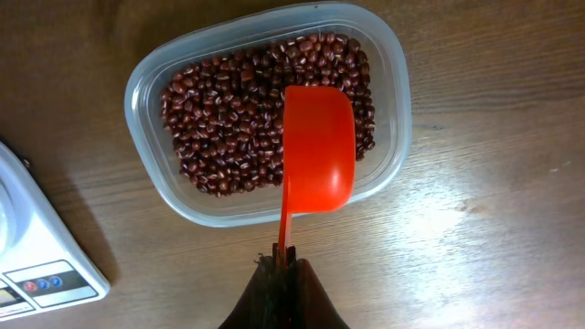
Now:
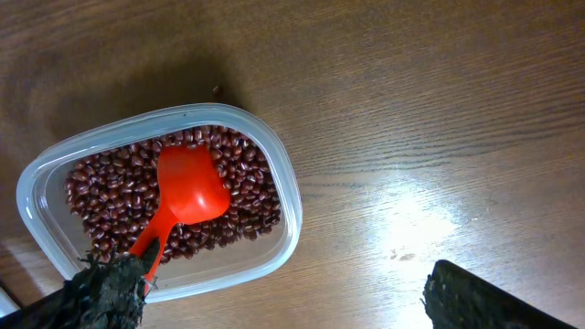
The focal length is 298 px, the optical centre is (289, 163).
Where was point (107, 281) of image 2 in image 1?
on the gripper
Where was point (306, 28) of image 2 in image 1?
out of view
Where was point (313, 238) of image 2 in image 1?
hidden
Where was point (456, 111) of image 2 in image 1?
[553, 48]
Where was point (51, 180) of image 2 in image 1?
[155, 85]
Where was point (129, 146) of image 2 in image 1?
[231, 57]
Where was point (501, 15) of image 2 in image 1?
out of view
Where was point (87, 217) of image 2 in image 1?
[178, 134]
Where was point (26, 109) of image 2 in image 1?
[110, 28]
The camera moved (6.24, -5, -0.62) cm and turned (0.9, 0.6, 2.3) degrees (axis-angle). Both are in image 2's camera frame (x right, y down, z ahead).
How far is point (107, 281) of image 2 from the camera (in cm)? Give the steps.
Same point in image 1: it moves with the camera, so can't triangulate
Estimated depth ≈ 7.6 cm
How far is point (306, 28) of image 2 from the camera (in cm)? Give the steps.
Same point in image 1: out of view, so can't triangulate
Estimated depth ≈ 20.8 cm
